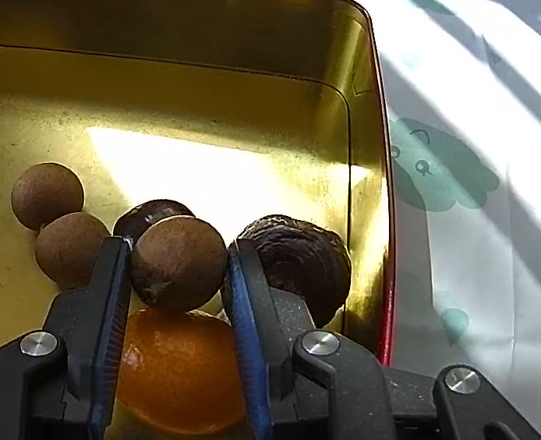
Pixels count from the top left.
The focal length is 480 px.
From the viewpoint of this photo, the spot at pixel 474,178 is 0.194 m away.
Going straight from the spot at pixel 330,310 to the spot at pixel 494,100 covers 0.152 m.
The distance from the camera to the spot at pixel 221,88 is 0.201 m.
